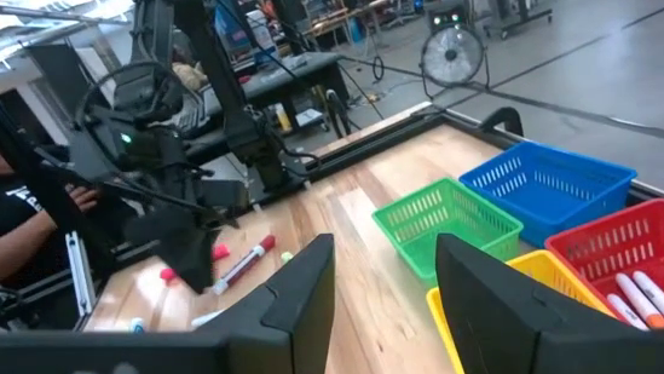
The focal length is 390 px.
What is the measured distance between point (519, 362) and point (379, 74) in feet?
14.763

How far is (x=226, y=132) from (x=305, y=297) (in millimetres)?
686

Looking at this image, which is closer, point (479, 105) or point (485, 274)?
point (485, 274)

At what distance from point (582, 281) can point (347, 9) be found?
4.617 meters

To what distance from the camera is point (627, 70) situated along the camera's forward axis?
260.2 centimetres

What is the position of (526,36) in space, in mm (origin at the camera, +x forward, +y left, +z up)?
(4002, -2050, 1579)

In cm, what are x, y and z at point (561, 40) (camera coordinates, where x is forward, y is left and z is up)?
(351.6, -213.6, 136.0)

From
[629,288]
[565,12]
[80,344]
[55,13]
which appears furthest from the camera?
[565,12]

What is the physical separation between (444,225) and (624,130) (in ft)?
7.041

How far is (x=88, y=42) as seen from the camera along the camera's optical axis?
13.072 feet

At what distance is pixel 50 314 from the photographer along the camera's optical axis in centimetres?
75.9

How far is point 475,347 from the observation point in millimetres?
80

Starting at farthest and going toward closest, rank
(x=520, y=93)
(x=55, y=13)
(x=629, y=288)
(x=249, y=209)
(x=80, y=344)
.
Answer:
(x=55, y=13)
(x=520, y=93)
(x=249, y=209)
(x=629, y=288)
(x=80, y=344)

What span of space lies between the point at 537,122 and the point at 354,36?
105.34 inches

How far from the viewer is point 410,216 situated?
19.68 inches

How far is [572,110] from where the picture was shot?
7.947 ft

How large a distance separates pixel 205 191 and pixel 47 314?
524mm

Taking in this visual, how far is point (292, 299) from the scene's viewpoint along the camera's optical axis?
0.070 meters

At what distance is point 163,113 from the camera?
18.57 inches

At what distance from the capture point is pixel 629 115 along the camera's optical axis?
2150 mm

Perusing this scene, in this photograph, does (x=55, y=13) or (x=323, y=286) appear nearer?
(x=323, y=286)

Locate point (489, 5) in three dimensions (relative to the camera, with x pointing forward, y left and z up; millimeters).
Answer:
(4206, -1736, 2003)

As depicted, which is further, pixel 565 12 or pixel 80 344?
pixel 565 12
